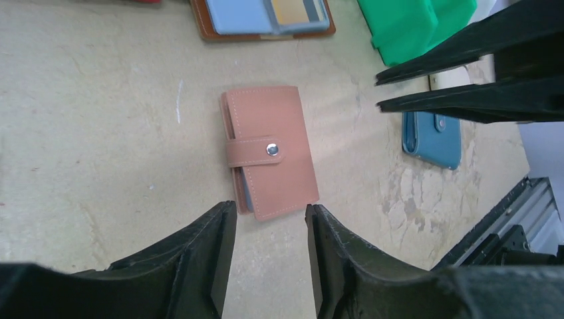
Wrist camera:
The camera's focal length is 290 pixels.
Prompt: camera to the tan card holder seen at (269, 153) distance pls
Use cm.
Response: 22.9

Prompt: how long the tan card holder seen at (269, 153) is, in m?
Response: 0.107

